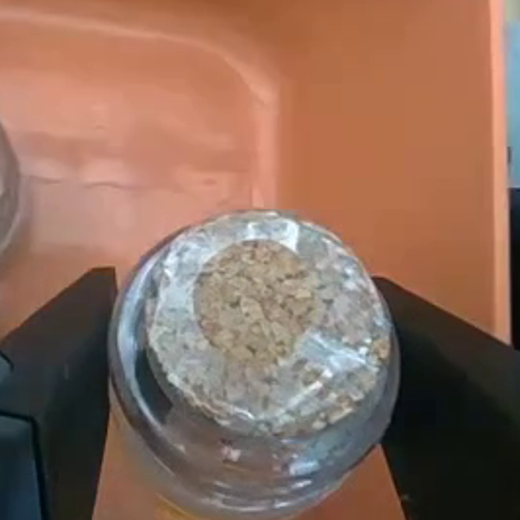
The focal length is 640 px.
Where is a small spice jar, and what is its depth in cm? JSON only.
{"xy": [253, 345], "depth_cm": 7.6}
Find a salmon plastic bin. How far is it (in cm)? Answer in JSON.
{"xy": [217, 30], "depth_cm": 18.0}
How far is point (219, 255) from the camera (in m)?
0.081
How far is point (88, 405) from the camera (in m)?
0.073
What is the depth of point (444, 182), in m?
0.121
